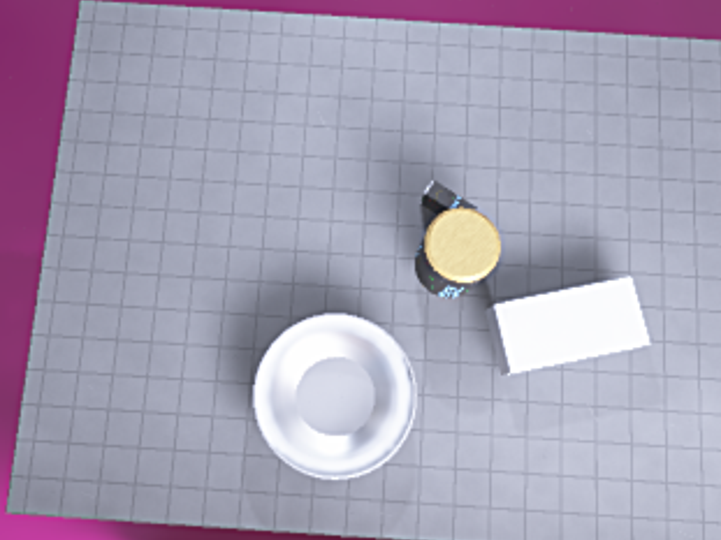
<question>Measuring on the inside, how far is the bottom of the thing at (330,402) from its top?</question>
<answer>2 in.</answer>
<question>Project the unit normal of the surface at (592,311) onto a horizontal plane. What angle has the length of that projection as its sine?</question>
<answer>0 deg.</answer>
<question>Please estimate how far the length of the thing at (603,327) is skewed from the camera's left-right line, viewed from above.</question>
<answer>12 deg.</answer>
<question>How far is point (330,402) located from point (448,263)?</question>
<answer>8 in.</answer>
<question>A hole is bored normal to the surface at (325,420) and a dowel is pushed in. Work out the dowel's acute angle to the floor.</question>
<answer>89 deg.</answer>
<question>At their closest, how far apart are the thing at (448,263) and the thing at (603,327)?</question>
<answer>1 in.</answer>
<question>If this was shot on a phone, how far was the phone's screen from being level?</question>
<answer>11 deg.</answer>
